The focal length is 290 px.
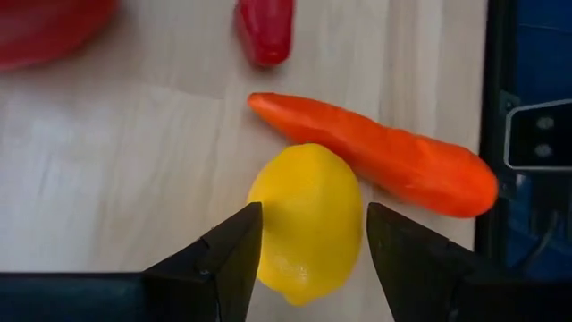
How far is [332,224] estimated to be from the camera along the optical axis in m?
0.111

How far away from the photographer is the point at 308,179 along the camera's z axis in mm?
115

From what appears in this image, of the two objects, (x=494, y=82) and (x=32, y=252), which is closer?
(x=32, y=252)

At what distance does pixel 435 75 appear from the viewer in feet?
0.649

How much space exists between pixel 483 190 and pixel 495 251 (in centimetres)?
8.2

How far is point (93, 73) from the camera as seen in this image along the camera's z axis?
127 mm

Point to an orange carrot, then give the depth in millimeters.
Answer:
[384, 156], 148 millimeters

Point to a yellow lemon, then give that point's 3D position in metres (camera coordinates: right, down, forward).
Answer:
[307,223], at (0.007, 0.023, 0.110)

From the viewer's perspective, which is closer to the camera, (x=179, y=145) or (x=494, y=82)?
(x=179, y=145)

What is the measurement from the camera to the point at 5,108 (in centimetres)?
11.6

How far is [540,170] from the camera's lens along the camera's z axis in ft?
0.606

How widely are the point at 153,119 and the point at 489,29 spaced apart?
0.250 metres

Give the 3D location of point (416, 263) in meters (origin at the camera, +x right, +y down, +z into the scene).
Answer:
(0.031, 0.024, 0.069)

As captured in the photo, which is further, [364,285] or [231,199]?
[364,285]

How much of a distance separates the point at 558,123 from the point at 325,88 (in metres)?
0.149

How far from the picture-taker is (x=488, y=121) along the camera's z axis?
0.213 meters

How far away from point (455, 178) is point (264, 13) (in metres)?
0.129

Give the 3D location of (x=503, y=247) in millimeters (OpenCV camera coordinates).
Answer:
(155, 60, 206)

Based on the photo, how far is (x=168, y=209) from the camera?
0.446ft
